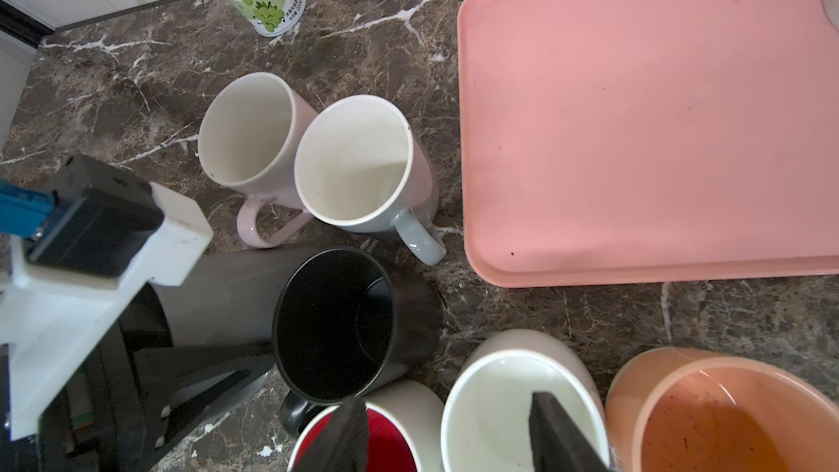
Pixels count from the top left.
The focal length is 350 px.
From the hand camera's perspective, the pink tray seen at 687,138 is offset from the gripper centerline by 19 millimetres up.
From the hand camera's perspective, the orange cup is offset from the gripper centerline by 121 millimetres down.
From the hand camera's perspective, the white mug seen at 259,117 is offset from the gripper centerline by 29 millimetres up.
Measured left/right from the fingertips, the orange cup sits 172 millimetres right.
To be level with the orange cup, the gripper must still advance 61 millimetres.
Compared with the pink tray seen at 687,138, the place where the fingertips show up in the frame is lower.
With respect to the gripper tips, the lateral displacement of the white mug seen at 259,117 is 148 millimetres left.
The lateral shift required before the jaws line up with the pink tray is 183 millimetres right.
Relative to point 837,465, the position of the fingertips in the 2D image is higher.
